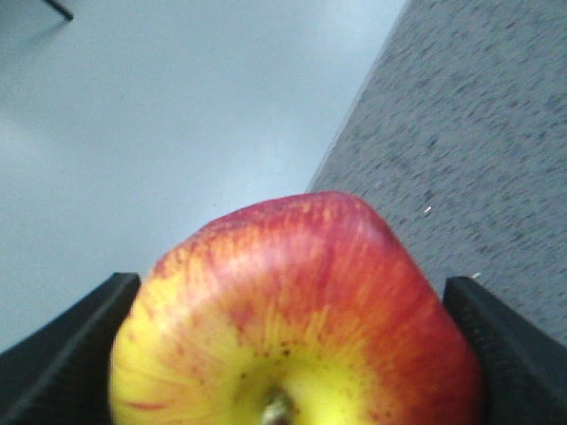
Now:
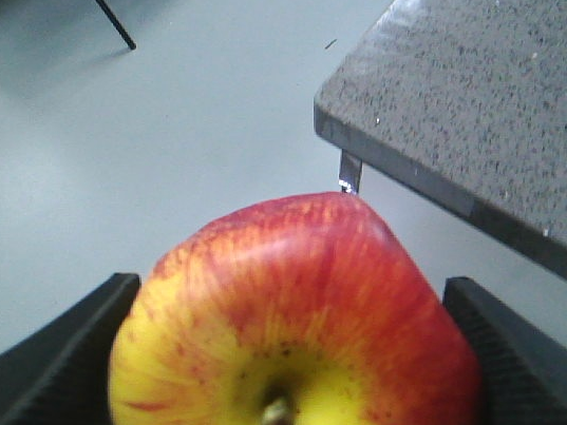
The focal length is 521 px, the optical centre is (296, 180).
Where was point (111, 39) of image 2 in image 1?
[43, 12]
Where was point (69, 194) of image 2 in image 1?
[40, 197]
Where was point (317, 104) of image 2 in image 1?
hidden
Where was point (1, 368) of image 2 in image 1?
on the gripper
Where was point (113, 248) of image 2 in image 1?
[96, 248]
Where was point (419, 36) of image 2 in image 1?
hidden
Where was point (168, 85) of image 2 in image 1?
[117, 59]
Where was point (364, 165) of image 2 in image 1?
hidden
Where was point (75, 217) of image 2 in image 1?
[52, 220]
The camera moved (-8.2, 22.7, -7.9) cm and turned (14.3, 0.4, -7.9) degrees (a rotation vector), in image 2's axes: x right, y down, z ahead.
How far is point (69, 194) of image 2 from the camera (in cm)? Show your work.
Match in image 1: (40, 197)
Lens distortion: small
With the camera's turn undone = (40, 197) rotated by (-14.3, -0.4, 7.9) degrees = (18, 293)
Disparity in y = 293 − 194 = 99 px
Pixels from centre = 293 − 180 = 113 px
Depth = (focal length × move down − pixels from centre × move ahead) / disparity = (521 × 22.7 − 113 × (-7.9)) / 99 = (11826.7 − (-892.7)) / 99 = 12719.4 / 99 = 128.5 cm
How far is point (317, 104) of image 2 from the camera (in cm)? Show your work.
Match in image 1: hidden, so can't triangulate
Depth by eye ≈ 34.0 cm
